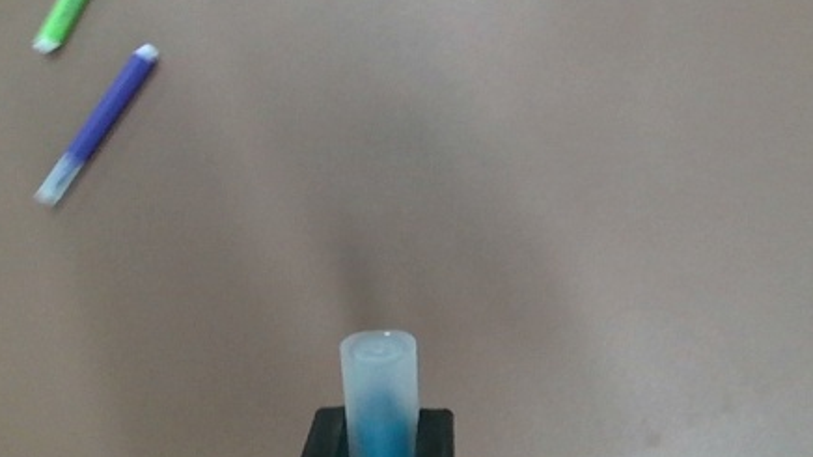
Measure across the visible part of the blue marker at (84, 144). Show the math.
Actual size ≈ 13.7 cm
Endpoints: (43, 203), (152, 47)
Size in the image = √((152 - 43)² + (203 - 47)²) = 190 px
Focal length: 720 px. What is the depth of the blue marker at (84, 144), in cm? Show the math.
Depth = focal length × actual size / size in the image = 720 × 13.7 / 190 = 51.9 cm
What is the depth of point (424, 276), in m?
0.462
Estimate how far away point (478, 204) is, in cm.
46.7
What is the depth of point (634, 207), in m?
0.448
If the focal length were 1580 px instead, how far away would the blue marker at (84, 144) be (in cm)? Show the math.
Depth = focal length × actual size / size in the image = 1580 × 13.7 / 190 = 113.9 cm
